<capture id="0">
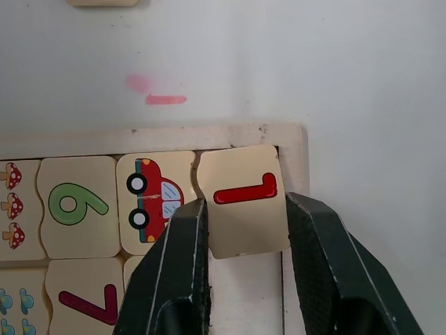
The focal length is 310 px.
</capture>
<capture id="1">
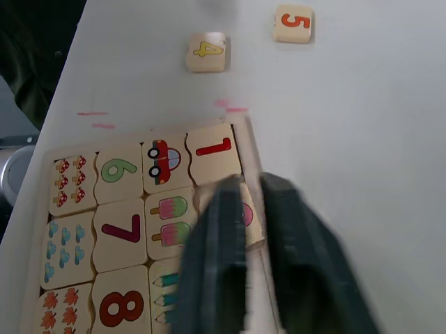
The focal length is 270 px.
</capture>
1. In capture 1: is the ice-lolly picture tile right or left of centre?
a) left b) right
a) left
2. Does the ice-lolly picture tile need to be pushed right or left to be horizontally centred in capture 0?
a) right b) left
a) right
